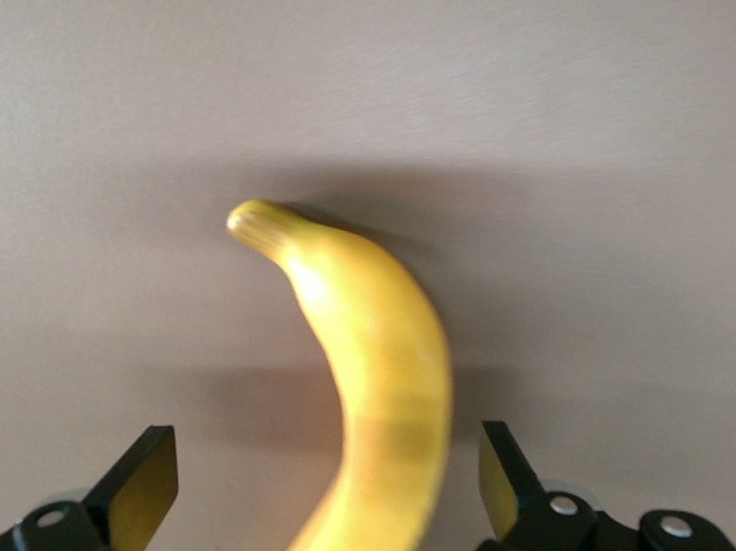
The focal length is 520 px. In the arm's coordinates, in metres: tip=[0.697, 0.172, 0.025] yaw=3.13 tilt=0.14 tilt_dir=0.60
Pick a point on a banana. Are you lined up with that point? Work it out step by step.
Banana: at (379, 368)
Going straight down, the gripper lands at: (336, 418)
Error right in the image ≈ 0.016 m
Error up in the image ≈ 0.020 m
Image right, in the arm's axes = (cos(yaw), sin(yaw)) = (cos(3.13), sin(3.13)) = (-1.000, 0.012)
Image up, in the arm's axes = (-sin(yaw), cos(yaw)) = (-0.012, -1.000)
Move = error right × image right + error up × image up = 0.016 × (-1.000, 0.012) + 0.020 × (-0.012, -1.000) = (-0.016, -0.020) m
Goal = tip + move = (0.697, 0.172) + (-0.016, -0.020) = (0.681, 0.152) m
Length of the move = √((-0.016)² + (-0.020)²) = 0.026 m
Lined up (within 0.02 m)? 0.026 ≥ 0.02, so no
